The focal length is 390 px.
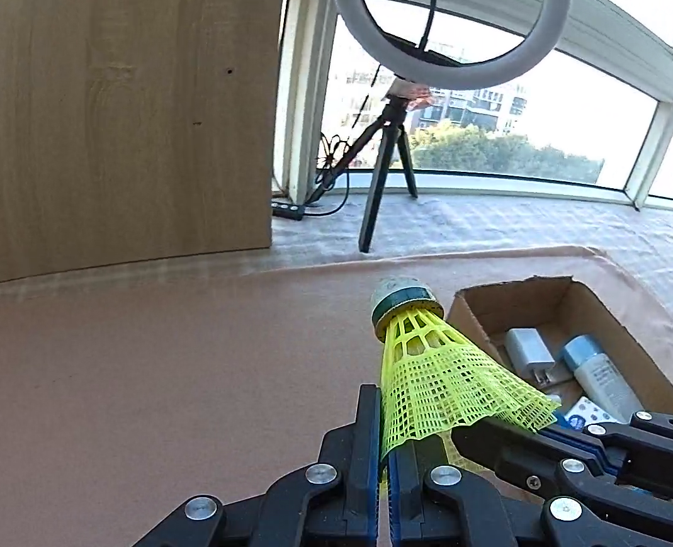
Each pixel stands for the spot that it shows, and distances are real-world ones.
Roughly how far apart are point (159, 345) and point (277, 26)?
33.7 centimetres

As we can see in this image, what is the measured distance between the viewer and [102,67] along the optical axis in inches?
12.07

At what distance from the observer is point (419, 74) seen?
1.298ft

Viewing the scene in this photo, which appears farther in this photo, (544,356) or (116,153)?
(116,153)

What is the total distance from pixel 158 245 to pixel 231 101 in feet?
0.590

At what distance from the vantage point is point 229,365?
316 millimetres

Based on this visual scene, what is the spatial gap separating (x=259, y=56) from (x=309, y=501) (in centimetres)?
40.3

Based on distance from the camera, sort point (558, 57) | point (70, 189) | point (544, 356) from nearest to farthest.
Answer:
point (544, 356)
point (70, 189)
point (558, 57)

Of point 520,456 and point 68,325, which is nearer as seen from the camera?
point 520,456

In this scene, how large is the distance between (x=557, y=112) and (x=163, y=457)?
0.836m

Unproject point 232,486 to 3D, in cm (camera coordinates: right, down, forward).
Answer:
(-7.6, 14.5, 23.1)

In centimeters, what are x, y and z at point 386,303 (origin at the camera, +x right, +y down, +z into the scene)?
(1.8, 1.1, 13.8)

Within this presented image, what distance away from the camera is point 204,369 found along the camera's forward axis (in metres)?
0.309

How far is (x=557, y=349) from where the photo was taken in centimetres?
35.3

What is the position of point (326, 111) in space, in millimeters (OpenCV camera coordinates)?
(-19, -231, 517)

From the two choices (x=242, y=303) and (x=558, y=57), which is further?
(x=558, y=57)

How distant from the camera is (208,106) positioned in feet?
1.196

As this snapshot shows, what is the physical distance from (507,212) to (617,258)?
22.3 cm

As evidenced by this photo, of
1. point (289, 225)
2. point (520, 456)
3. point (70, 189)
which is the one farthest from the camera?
point (289, 225)

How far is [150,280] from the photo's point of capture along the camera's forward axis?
1.287 ft

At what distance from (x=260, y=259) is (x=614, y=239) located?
65.9 centimetres

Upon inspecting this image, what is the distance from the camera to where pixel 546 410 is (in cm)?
10.2

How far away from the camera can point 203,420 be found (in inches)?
10.65
